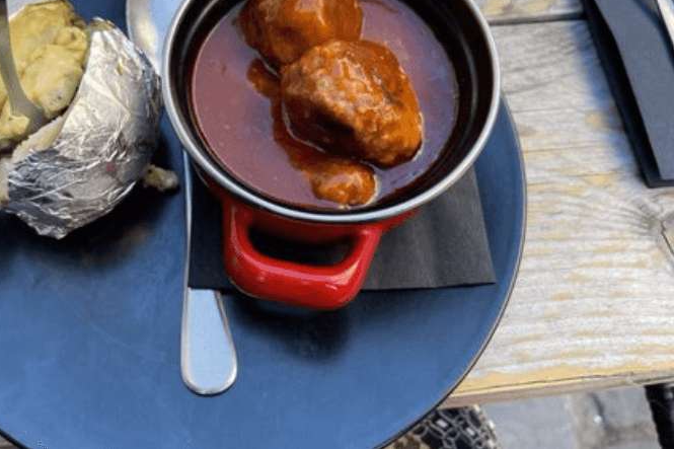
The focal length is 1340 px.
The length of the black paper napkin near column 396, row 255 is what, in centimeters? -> 12.4 cm.
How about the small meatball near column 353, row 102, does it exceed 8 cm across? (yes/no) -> No.
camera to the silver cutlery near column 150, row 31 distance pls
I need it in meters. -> 0.608 m.
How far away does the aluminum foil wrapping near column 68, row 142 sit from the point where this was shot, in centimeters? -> 51.9 cm.
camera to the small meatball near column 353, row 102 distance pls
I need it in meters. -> 0.508 m.
